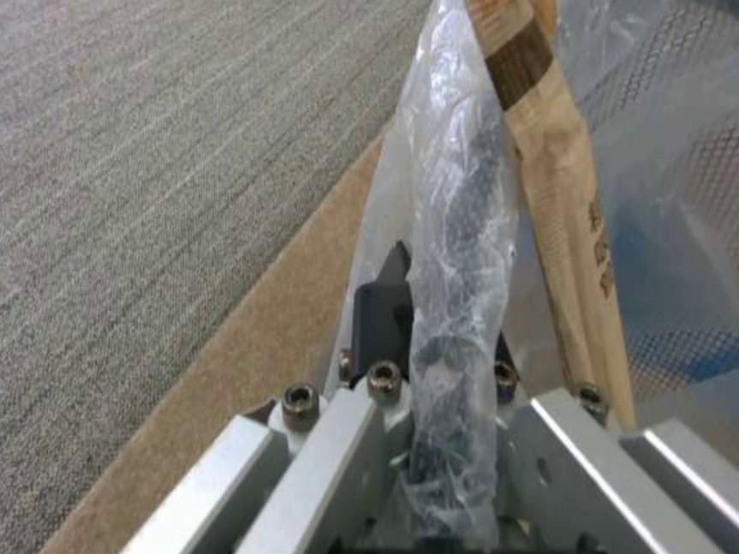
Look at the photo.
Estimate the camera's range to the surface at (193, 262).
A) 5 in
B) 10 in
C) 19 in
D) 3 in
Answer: C
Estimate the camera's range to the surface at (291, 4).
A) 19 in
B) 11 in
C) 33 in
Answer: C
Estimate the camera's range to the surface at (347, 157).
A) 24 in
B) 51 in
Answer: A
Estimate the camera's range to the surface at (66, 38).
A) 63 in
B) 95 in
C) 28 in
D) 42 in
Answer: C
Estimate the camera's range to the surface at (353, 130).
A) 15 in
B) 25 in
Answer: B
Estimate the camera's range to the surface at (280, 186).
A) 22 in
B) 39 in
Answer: A
